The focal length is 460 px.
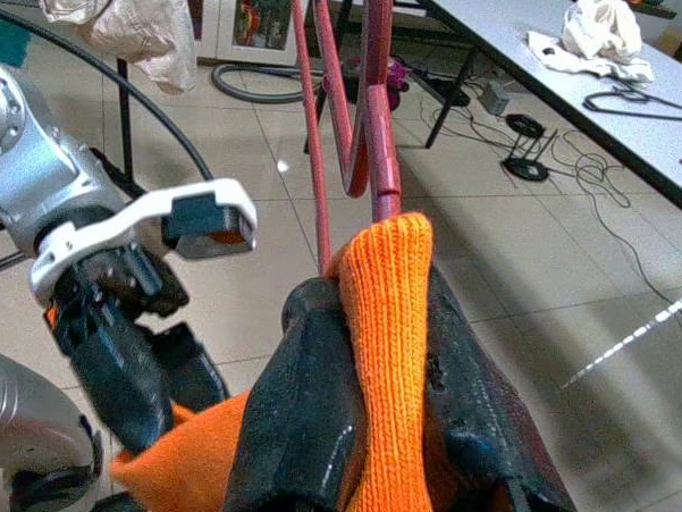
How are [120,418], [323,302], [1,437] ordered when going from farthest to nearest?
[1,437] → [120,418] → [323,302]

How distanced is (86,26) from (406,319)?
101.6cm

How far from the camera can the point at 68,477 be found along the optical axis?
486 mm

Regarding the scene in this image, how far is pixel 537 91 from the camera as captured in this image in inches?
32.41

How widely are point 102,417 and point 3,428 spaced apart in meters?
0.31

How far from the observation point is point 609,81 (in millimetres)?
902

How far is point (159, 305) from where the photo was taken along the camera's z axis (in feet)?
0.73

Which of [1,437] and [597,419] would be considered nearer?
[1,437]

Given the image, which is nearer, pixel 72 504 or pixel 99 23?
pixel 72 504

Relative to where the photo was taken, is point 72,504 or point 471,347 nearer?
point 471,347

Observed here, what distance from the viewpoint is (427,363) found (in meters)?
0.06

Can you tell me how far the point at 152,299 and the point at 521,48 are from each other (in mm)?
945

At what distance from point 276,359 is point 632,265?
1802 mm

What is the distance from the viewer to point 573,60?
893 mm

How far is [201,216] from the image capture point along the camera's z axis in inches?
8.47

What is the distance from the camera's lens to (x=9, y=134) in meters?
0.24

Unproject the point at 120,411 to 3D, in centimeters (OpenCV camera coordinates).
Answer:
(-8.6, 6.1, 17.6)

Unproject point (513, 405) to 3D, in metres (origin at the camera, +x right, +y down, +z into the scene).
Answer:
(0.023, 0.020, 0.061)

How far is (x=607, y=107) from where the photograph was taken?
0.81m

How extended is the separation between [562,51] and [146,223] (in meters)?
0.96

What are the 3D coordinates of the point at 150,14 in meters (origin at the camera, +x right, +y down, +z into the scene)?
(-0.364, -0.460, 0.847)

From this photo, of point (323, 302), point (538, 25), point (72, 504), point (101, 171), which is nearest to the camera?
point (323, 302)

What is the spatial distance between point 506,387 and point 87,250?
0.21 m
